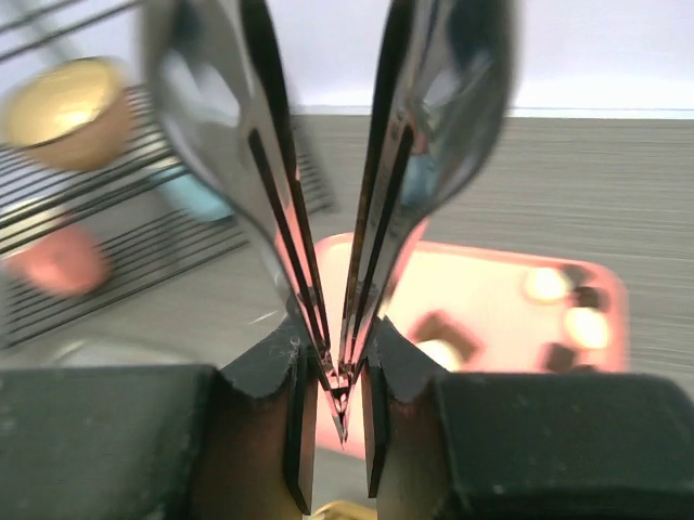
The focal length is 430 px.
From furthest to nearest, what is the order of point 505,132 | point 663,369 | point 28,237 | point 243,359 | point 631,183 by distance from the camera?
point 505,132
point 631,183
point 28,237
point 663,369
point 243,359

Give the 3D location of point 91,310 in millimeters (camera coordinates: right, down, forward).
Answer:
(-310, 61, 508)

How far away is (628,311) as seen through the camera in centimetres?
38.5

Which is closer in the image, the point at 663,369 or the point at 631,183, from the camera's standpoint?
the point at 663,369

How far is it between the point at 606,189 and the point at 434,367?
0.47 m

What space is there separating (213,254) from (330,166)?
7.45 inches

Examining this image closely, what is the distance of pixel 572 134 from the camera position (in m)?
0.51

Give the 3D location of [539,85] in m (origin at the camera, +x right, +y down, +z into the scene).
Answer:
(0.240, -0.220, 0.531)

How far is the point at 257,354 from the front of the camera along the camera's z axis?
0.304 ft

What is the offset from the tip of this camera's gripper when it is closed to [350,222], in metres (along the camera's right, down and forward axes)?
(0.005, -0.062, 0.359)

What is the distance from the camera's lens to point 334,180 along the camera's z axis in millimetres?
549

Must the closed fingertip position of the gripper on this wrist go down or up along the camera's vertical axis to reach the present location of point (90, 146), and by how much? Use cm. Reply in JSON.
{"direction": "up", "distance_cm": 12.1}

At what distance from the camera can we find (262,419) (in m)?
0.05

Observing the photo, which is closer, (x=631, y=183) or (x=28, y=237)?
(x=28, y=237)

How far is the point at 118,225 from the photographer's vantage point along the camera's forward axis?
58.2 centimetres

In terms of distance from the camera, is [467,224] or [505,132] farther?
[505,132]

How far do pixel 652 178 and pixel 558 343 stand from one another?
23.2cm

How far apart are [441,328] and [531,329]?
0.271ft

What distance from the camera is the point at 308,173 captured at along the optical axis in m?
0.56

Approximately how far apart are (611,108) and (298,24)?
1.343ft

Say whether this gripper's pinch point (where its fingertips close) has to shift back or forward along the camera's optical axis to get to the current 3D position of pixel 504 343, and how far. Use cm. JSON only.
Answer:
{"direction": "forward", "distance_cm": 24.1}

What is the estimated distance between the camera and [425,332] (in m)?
0.40

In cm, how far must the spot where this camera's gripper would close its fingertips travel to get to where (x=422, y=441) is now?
10.6

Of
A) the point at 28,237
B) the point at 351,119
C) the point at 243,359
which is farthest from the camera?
the point at 351,119

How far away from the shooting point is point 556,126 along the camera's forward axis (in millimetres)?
522

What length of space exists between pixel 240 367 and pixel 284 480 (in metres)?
0.02

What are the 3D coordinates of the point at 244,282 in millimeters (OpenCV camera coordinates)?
(-120, 26, 491)
